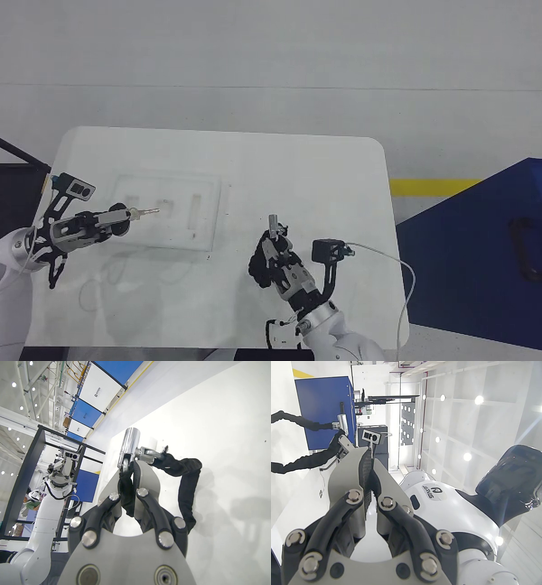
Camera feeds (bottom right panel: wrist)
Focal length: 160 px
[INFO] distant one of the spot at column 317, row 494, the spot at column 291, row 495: spot at column 317, row 494
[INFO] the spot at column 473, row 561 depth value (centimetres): 39.8
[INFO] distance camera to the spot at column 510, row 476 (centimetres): 54.0
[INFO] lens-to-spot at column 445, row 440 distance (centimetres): 620.2
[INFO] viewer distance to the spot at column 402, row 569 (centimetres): 6.4
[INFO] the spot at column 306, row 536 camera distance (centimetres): 6.9
